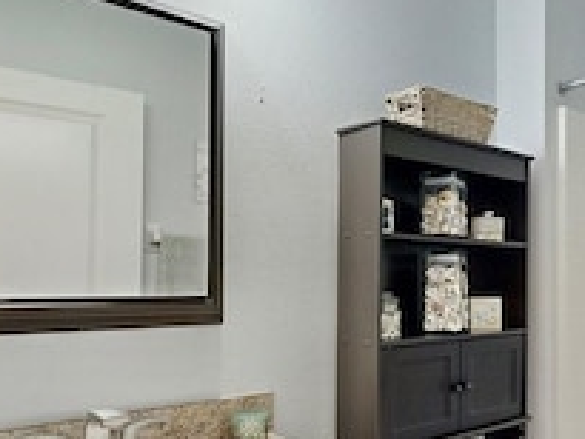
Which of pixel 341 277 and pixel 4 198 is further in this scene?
pixel 341 277

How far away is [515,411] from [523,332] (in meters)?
0.25

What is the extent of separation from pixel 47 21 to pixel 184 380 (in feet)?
2.48

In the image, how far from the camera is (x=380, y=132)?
161 centimetres

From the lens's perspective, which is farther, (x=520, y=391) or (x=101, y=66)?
(x=520, y=391)

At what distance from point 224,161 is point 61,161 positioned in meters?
0.31

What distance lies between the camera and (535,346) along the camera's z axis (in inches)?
72.9

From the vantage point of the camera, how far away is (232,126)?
163 cm

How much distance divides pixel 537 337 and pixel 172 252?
1.08m

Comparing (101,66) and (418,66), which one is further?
(418,66)

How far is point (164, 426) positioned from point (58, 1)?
2.83 feet

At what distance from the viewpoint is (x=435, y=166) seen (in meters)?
1.77

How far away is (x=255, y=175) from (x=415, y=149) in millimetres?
396

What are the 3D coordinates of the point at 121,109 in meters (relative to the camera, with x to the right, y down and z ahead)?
(-0.30, -0.22, 1.52)

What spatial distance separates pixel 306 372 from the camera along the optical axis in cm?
166

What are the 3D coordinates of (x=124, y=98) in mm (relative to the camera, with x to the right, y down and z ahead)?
(-298, -240, 1526)

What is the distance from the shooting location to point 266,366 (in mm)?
1619

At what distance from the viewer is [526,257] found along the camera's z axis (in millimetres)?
1892

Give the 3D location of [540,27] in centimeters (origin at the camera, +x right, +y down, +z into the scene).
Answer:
(79, -62, 193)

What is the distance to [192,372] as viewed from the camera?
1539 mm

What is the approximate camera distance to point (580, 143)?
1.93 meters
